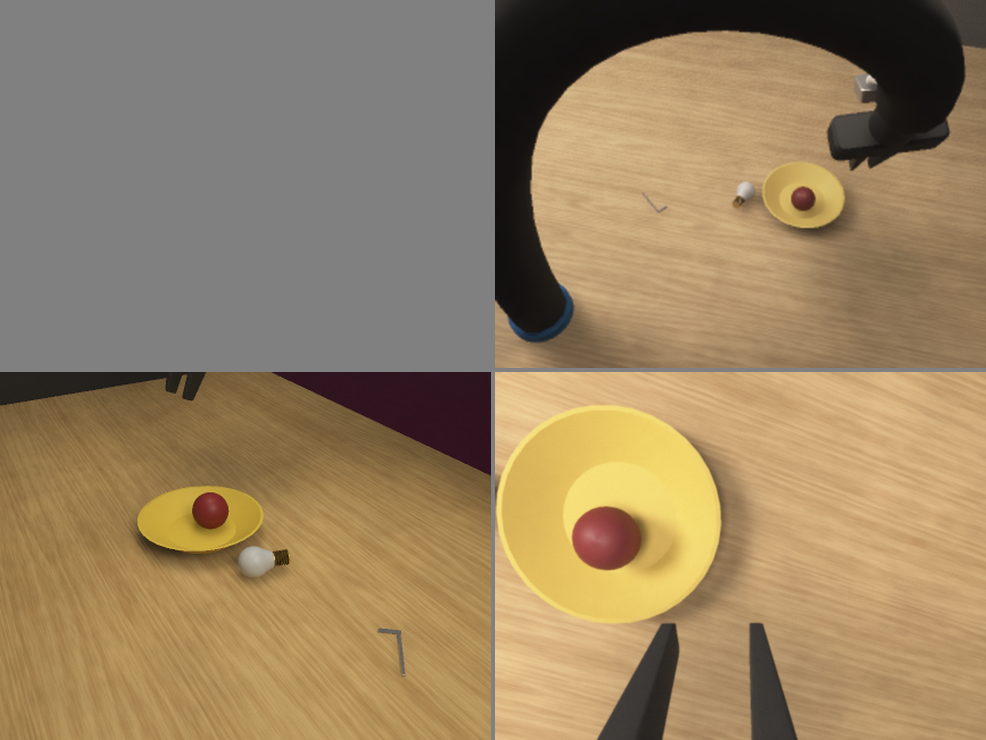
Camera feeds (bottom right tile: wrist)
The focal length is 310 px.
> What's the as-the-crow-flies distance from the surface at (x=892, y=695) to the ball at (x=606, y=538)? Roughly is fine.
approximately 264 millimeters
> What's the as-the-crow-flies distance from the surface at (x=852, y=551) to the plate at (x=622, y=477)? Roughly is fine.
approximately 186 millimeters
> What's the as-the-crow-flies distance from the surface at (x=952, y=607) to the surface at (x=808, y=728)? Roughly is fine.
approximately 161 millimeters
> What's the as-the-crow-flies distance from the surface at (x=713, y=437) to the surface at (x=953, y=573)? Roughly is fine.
approximately 225 millimeters
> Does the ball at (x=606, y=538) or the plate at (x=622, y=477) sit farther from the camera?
the plate
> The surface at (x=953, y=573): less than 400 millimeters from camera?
yes
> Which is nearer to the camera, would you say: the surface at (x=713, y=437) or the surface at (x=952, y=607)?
the surface at (x=713, y=437)
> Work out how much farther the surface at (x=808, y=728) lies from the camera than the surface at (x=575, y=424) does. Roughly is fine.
approximately 66 millimeters
